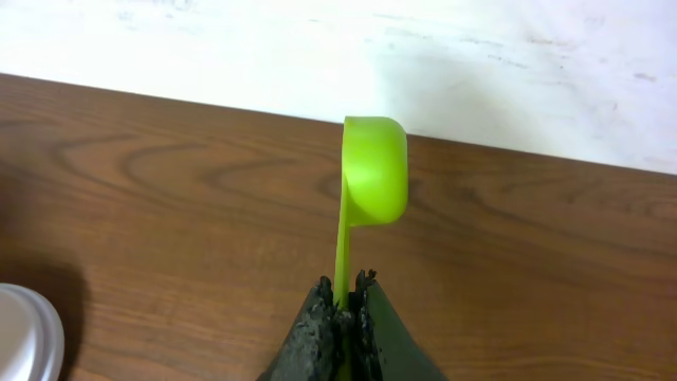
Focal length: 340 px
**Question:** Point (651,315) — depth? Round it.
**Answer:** I'd say 13 inches.

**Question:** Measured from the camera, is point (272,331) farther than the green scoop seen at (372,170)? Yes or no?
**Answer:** Yes

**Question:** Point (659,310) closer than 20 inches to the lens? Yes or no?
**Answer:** Yes

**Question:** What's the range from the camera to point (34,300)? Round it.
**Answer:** The depth is 12 inches.

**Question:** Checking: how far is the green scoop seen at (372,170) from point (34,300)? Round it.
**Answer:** Straight line: 14 inches.

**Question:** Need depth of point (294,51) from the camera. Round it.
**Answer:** Depth: 14 inches.

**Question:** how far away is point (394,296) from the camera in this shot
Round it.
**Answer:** I'd say 13 inches.

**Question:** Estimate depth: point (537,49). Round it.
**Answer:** Somewhere near 12 inches.

